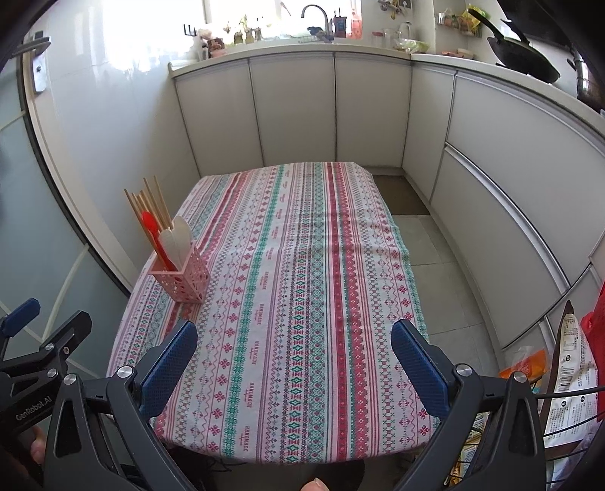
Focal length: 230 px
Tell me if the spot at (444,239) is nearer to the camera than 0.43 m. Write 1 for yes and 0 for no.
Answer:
0
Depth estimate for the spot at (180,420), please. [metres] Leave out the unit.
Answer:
0.262
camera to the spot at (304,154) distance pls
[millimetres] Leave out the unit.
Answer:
1191
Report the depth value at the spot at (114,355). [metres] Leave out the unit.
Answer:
0.327
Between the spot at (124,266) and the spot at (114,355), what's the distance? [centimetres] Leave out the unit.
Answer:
27.5
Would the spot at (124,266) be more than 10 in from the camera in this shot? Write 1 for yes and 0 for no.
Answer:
1
